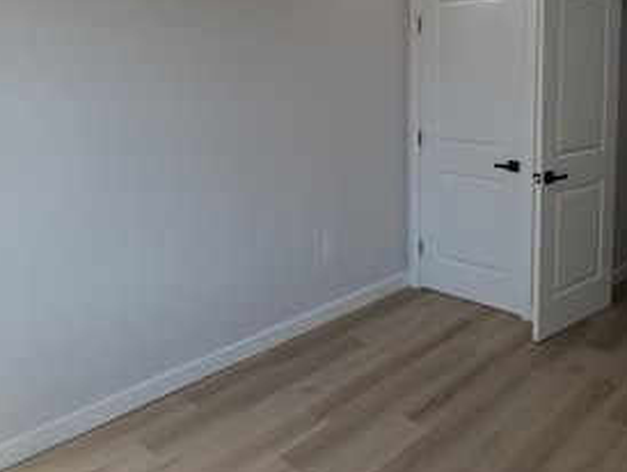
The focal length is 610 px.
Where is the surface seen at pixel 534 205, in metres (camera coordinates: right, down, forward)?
(1.24, -0.18, 3.27)

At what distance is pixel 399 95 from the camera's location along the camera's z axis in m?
3.92

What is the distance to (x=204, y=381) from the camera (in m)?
3.29

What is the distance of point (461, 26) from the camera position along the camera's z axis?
3521 mm

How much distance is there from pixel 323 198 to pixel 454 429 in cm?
150

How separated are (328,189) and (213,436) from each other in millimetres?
1447

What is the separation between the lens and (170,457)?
9.02ft

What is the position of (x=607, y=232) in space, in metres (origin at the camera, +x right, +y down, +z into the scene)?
(1.82, -0.02, 3.57)

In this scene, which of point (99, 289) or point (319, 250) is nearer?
point (99, 289)

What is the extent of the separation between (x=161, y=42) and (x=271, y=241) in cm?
119

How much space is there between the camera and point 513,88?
11.0ft

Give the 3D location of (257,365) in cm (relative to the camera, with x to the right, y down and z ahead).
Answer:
(-24, 63, 340)

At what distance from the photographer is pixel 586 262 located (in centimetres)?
351

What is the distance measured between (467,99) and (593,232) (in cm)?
111

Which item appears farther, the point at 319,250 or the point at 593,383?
the point at 319,250

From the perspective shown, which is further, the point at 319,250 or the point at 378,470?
the point at 319,250

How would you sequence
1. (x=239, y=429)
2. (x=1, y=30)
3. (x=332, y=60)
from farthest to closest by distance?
(x=332, y=60), (x=239, y=429), (x=1, y=30)

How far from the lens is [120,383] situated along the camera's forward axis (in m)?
3.05

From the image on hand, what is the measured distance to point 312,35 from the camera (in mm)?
3350

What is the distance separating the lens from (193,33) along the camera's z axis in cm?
289

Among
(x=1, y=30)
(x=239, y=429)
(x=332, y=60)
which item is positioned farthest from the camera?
(x=332, y=60)

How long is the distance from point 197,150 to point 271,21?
769mm

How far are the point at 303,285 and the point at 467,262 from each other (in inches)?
42.2
